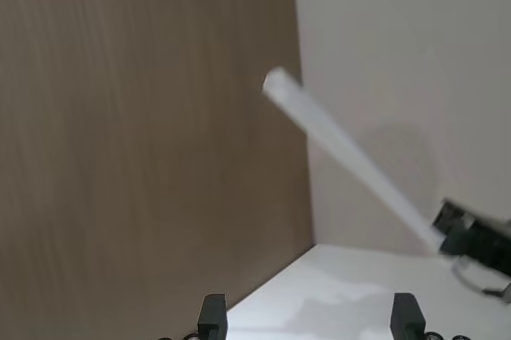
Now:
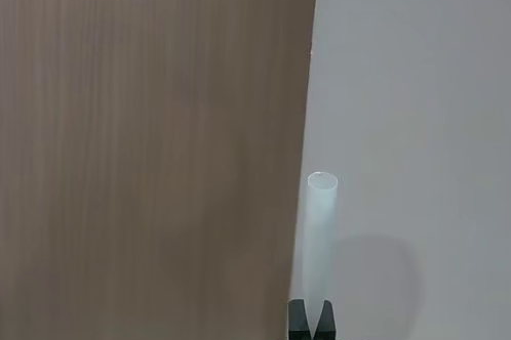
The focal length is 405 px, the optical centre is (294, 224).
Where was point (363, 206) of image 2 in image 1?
[369, 100]
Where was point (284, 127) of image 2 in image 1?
[276, 33]
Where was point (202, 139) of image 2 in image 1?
[195, 54]
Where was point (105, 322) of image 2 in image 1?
[142, 238]
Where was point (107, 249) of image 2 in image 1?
[129, 170]
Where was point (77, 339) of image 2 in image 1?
[122, 254]
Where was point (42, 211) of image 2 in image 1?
[61, 139]
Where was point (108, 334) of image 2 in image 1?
[148, 248]
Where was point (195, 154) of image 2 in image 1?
[191, 70]
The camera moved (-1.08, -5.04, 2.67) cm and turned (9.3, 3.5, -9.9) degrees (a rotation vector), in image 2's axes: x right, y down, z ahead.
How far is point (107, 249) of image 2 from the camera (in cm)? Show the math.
Match in image 1: (129, 170)
Lens distortion: small
Without the rotation = (129, 170) rotated by (-9.3, -3.5, 9.9) degrees = (108, 205)
Parallax in y = 205 - 249 = -44 px
Pixels from centre = 205 - 224 = -19 px
Depth = (focal length × move down - pixels from centre × move ahead) / parallax = (405 × (-5.04) - (-19) × 2.67) / (-44) = (-2041.2 - (-50.73)) / (-44) = -1990.47 / (-44) = 45.2 cm
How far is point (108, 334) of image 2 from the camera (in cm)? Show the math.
Match in image 1: (148, 248)
Lens distortion: small
Without the rotation = (148, 248) rotated by (-9.3, -3.5, 9.9) degrees = (109, 287)
Parallax in y = 287 - 334 = -47 px
Pixels from centre = 287 - 224 = 63 px
Depth = (focal length × move down - pixels from centre × move ahead) / parallax = (405 × (-5.04) - 63 × 2.67) / (-47) = (-2041.2 - 168.21) / (-47) = -2209.41 / (-47) = 47.0 cm
